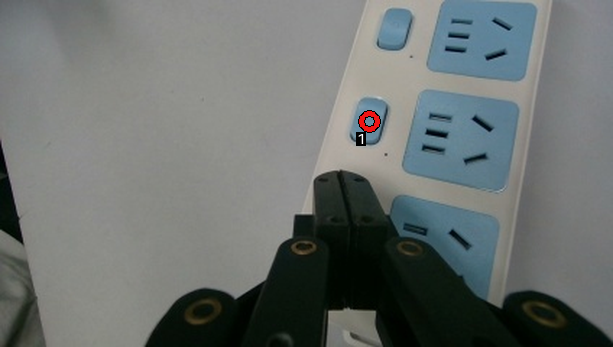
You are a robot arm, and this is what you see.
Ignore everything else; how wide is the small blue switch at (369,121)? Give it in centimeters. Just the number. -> 1.2
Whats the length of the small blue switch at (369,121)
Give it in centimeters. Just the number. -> 1.8
